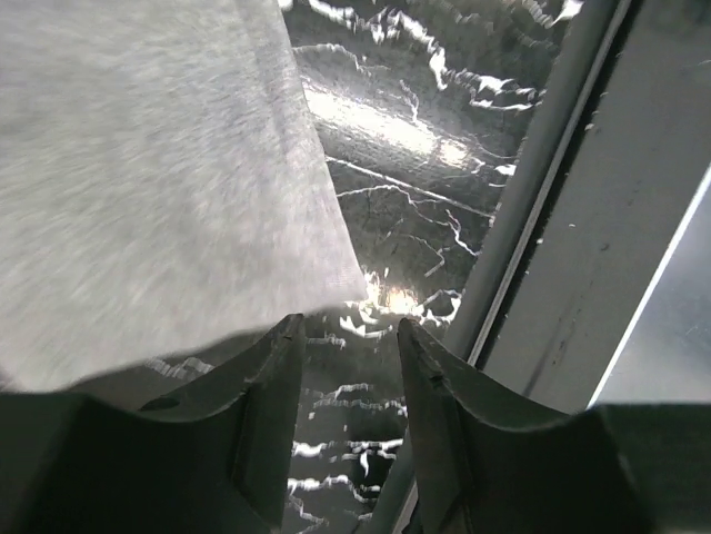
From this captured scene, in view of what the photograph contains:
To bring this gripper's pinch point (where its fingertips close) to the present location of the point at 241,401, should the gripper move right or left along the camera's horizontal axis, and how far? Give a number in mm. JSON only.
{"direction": "left", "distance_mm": 18}

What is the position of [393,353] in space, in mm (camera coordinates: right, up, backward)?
(27, -61, -322)

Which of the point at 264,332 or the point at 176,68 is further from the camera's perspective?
the point at 264,332

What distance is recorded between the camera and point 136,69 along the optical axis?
21.9cm

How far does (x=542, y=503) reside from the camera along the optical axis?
46 millimetres

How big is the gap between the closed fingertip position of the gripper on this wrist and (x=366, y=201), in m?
0.145

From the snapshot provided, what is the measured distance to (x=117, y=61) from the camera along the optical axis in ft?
0.710

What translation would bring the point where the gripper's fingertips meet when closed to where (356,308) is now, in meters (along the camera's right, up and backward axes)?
(0.001, -0.007, -0.153)

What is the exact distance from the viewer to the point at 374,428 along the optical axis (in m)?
0.340

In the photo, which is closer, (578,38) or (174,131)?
(174,131)

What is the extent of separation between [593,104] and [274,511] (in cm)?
32.0

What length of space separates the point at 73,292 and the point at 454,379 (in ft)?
0.792

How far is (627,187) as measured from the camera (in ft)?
1.059

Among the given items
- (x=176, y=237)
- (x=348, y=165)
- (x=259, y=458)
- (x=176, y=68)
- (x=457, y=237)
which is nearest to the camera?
(x=259, y=458)

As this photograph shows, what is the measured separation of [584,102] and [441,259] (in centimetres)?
14.6

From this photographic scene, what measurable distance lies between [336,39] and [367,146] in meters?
0.062

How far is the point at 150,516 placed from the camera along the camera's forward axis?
47mm

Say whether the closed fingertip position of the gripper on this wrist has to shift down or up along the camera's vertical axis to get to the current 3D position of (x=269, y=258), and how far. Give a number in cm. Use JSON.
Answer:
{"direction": "up", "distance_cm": 2.7}

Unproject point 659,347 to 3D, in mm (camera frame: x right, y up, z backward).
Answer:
(273, -69, -387)

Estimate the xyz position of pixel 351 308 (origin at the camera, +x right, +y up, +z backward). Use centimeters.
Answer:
(-0.4, -2.6, -30.1)

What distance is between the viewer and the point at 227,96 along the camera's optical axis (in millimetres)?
233

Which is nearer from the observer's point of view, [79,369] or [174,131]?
[174,131]

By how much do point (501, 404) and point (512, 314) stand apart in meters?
0.277

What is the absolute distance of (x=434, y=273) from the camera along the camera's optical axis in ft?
1.014

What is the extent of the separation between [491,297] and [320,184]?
159mm

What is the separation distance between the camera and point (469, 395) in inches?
3.20

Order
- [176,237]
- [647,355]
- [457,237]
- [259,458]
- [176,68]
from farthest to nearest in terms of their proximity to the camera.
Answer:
[647,355] → [457,237] → [176,237] → [176,68] → [259,458]
